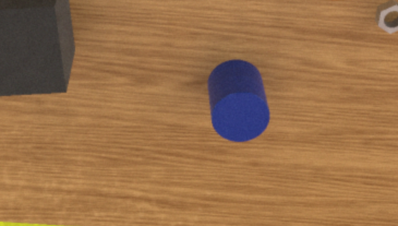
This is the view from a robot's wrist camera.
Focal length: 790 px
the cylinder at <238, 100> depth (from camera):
35.9 centimetres
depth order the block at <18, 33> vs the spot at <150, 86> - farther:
the spot at <150, 86>
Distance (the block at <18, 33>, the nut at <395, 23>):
17.5 centimetres
